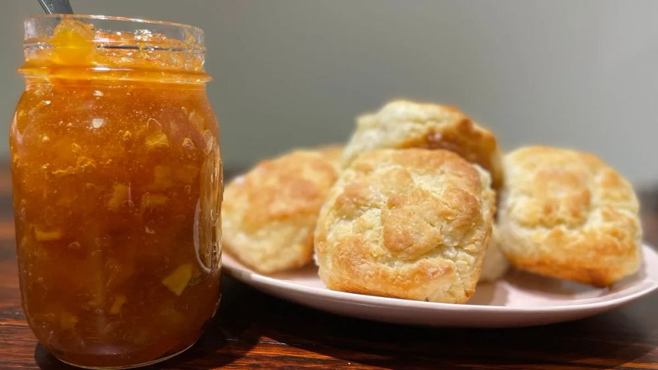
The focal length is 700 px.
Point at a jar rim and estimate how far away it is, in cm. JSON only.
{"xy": [114, 47], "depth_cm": 25.6}
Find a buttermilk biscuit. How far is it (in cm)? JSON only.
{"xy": [406, 226], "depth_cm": 29.2}
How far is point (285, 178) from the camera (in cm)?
37.8
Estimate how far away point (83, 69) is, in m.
0.253
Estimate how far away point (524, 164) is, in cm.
37.0
